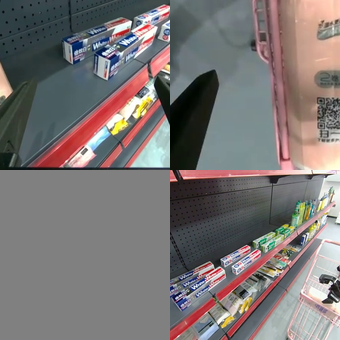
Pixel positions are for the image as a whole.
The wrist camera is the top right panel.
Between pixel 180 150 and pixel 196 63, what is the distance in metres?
0.865

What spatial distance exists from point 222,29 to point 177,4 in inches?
6.28

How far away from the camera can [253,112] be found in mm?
985

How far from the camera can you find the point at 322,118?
18.4 centimetres

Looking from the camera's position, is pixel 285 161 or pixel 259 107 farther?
pixel 259 107

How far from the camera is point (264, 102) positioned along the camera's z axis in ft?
3.167

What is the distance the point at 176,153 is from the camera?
0.283 feet

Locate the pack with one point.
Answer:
[335, 64]

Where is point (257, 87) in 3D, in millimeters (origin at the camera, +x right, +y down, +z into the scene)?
(10, 9, 945)

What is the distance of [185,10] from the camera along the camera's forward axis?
2.845 feet

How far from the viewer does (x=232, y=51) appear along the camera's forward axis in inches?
35.51

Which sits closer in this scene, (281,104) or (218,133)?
(281,104)

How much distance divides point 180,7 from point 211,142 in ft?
1.720

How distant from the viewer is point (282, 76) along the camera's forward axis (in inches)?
8.40

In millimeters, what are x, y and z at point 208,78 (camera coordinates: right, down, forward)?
(-22, -3, 122)

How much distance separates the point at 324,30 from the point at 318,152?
0.312ft

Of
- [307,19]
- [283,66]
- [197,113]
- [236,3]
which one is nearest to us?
[197,113]

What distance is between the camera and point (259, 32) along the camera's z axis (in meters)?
0.813
